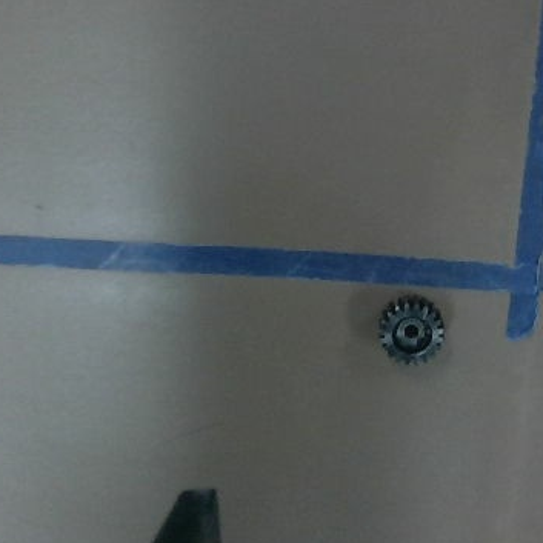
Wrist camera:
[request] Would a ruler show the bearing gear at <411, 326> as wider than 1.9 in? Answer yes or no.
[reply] No
